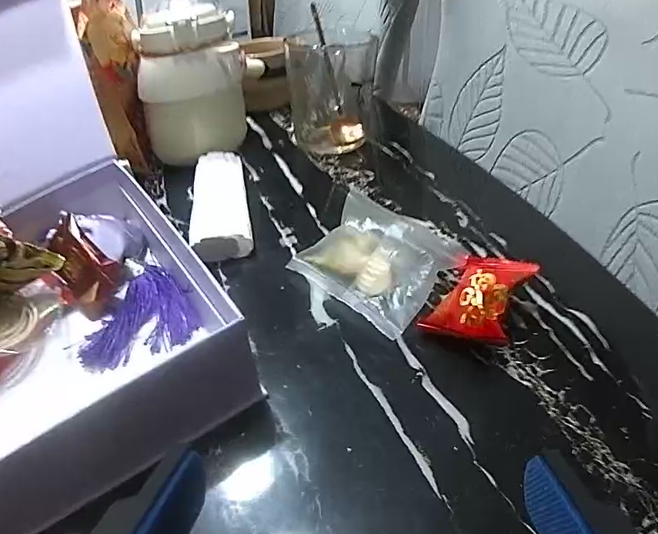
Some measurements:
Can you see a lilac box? Yes.
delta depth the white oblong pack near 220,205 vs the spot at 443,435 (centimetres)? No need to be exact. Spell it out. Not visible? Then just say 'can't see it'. Thirteen centimetres.
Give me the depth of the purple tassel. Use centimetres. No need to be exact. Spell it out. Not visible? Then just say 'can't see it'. Twenty-eight centimetres.
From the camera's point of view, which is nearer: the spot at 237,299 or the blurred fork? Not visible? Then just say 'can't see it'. can't see it
